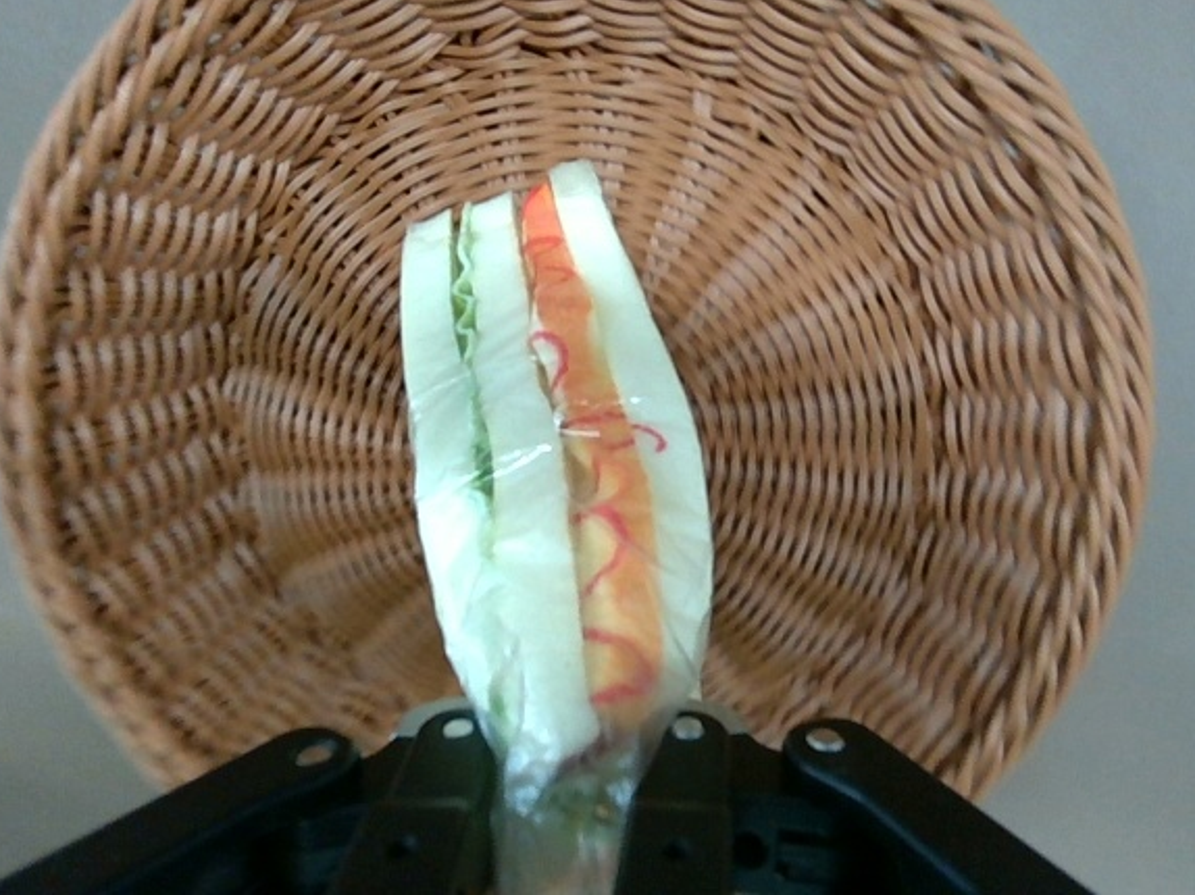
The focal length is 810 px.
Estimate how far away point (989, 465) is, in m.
0.229
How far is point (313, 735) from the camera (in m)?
0.114
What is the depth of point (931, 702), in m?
0.233
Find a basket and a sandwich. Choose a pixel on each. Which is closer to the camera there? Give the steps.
Basket: at (948, 417), depth ≈ 23.8 cm
Sandwich: at (563, 563), depth ≈ 13.2 cm
Depths: 13.2 < 23.8
Closer: sandwich
